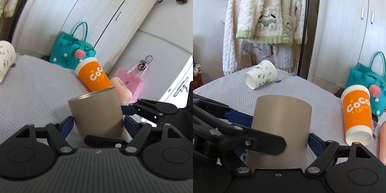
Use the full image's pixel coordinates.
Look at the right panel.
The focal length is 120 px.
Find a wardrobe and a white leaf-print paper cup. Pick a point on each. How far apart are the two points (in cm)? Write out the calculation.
Wardrobe: at (348, 36), depth ≈ 59.2 cm
White leaf-print paper cup: at (260, 74), depth ≈ 32.2 cm
Offset across the image ≈ 65.8 cm
Depth offset = 59.2 − 32.2 = 27.0 cm
Distance = √(offset across the image² + depth offset²) = √(65.8² + 27.0²) = 71.1 cm
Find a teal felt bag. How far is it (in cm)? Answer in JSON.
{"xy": [371, 83], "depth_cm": 49.6}
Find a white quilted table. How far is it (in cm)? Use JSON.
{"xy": [228, 96], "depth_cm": 31.3}
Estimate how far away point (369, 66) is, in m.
0.593
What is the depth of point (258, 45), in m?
1.150
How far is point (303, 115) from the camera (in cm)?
12.4
